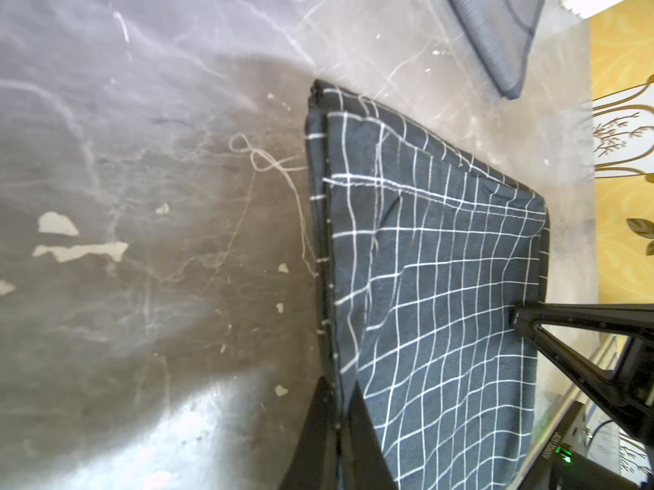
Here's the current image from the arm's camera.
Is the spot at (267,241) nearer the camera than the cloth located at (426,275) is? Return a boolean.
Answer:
true
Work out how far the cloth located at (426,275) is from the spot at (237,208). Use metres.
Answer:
0.109
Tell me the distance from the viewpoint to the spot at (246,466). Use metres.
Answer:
0.129
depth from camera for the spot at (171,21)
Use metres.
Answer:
0.107
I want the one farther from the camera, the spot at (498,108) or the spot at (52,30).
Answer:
spot at (498,108)
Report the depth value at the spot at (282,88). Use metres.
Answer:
0.133
